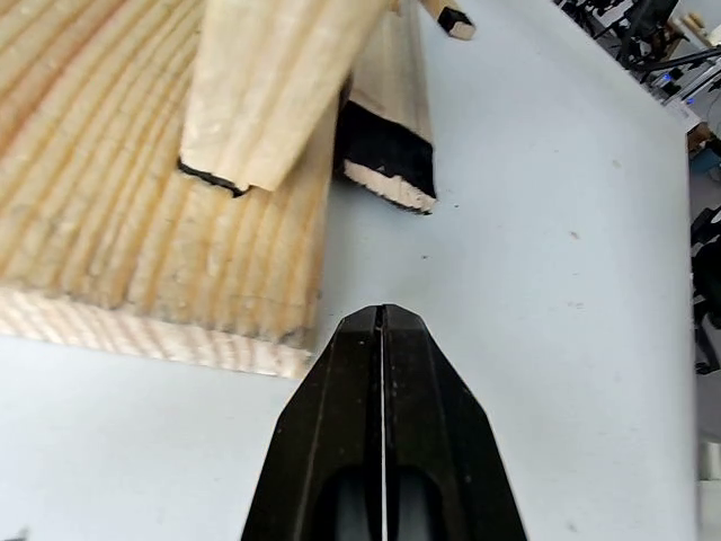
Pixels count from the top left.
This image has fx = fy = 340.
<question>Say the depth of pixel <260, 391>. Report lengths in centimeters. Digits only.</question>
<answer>9.2</answer>
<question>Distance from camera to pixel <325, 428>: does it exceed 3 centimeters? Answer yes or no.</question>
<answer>Yes.</answer>
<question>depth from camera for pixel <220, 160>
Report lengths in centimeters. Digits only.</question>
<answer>8.9</answer>
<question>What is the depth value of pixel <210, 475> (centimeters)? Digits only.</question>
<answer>8.3</answer>
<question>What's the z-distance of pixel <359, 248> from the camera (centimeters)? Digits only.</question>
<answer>12.4</answer>
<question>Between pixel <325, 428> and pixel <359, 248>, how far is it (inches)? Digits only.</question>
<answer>3.0</answer>
